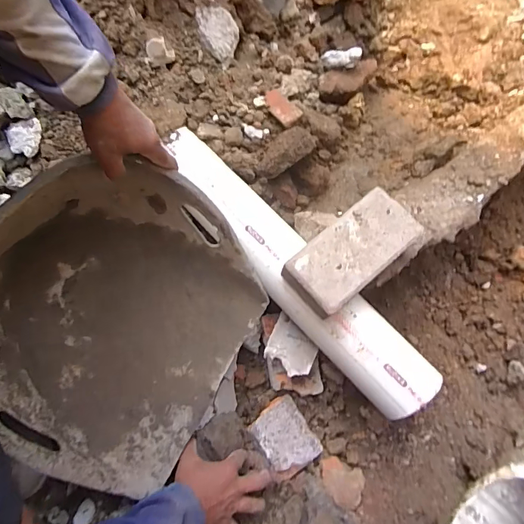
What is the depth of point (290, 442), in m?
0.689
